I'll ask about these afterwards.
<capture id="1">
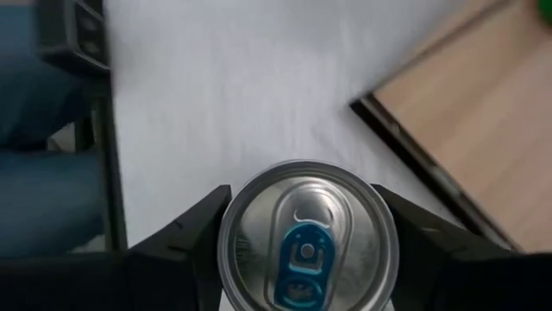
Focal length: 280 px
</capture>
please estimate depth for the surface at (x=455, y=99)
The depth is 216 mm.
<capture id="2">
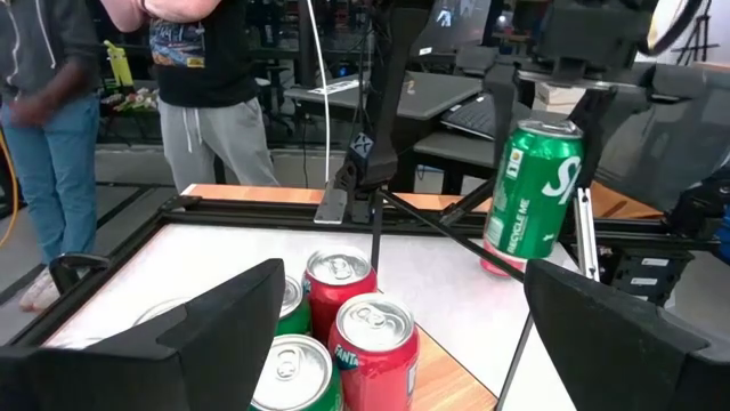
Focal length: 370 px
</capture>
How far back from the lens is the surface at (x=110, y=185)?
About 2669 mm.
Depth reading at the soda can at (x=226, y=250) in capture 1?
Depth: 79 mm.
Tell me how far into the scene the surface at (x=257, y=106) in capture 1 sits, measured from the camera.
255 mm from the camera.
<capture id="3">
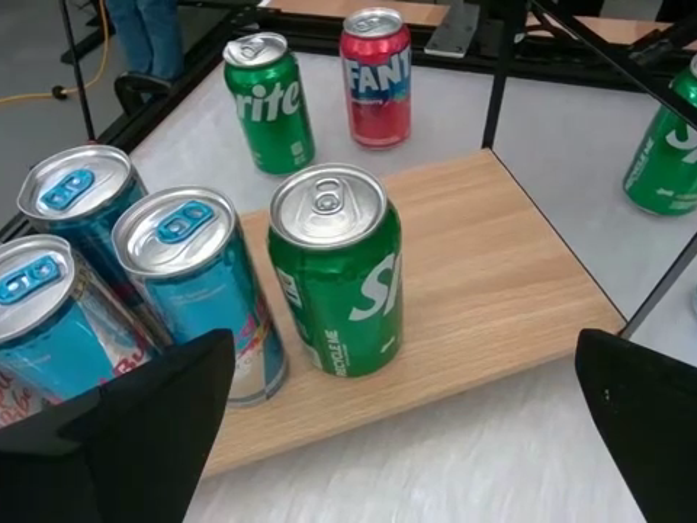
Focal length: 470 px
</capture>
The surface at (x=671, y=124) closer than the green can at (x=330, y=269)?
nope
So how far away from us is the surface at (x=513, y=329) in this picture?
That's 299 mm.
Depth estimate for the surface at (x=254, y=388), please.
266 mm from the camera.
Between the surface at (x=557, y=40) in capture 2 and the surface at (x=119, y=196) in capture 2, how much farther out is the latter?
Around 2259 mm, I think.
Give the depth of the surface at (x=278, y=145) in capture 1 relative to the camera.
About 254 mm.
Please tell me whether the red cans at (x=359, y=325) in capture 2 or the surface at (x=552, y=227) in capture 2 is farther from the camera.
The surface at (x=552, y=227) in capture 2 is more distant.
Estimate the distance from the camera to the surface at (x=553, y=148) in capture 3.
The depth is 474 mm.
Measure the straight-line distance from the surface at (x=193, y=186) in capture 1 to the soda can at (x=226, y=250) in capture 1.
I get 180 mm.
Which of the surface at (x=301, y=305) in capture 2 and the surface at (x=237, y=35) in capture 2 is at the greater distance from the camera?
The surface at (x=237, y=35) in capture 2 is deeper.
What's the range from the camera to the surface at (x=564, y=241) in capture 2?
Roughly 659 mm from the viewpoint.
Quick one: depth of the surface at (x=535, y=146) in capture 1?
Depth: 219 mm.
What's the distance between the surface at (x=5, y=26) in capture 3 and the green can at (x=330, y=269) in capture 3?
Just about 3699 mm.
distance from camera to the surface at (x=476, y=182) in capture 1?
Close to 216 mm.
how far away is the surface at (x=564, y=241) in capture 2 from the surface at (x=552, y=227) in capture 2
It comes to 380 mm.
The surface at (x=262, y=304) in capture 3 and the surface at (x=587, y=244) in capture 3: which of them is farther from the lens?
the surface at (x=587, y=244) in capture 3
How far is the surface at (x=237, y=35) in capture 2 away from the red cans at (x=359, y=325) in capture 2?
I get 1311 mm.
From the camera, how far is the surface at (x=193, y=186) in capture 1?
Roughly 249 mm.
